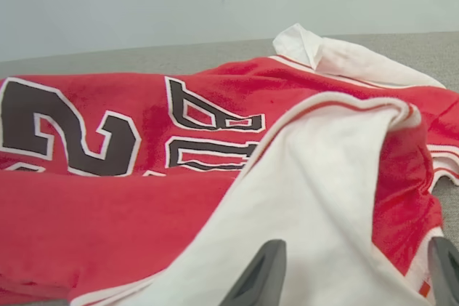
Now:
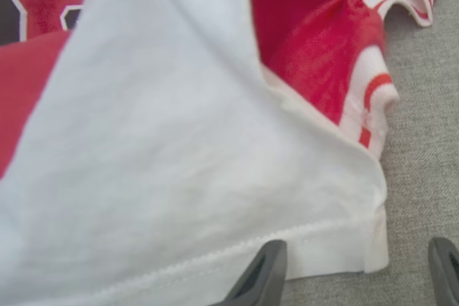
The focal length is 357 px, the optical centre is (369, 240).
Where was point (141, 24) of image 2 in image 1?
[270, 208]
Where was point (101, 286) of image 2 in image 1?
out of view
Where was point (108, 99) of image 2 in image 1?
[235, 258]
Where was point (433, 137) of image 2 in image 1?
out of view
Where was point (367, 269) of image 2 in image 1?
out of view
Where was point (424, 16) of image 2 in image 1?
out of view
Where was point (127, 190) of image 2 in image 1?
out of view
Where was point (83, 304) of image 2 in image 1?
out of view
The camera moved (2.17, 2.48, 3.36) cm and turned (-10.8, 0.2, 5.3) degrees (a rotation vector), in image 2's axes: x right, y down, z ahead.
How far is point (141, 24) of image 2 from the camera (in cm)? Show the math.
Same point in image 1: (270, 208)
Lens distortion: too large to triangulate
Depth by eye ≈ 9.2 cm
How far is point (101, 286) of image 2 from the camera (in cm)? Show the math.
Same point in image 1: out of view, so can't triangulate
Depth by eye ≈ 10.9 cm
